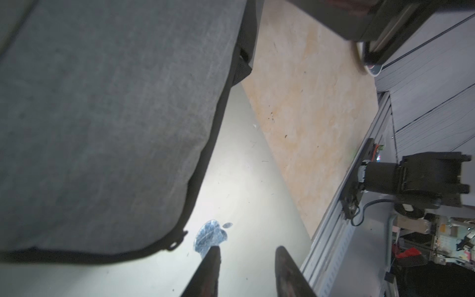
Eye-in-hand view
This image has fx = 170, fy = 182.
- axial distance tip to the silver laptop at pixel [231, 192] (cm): 6.1
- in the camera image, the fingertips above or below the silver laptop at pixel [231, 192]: below
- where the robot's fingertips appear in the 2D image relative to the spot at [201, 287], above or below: above
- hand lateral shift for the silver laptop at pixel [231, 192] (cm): left by 0.9
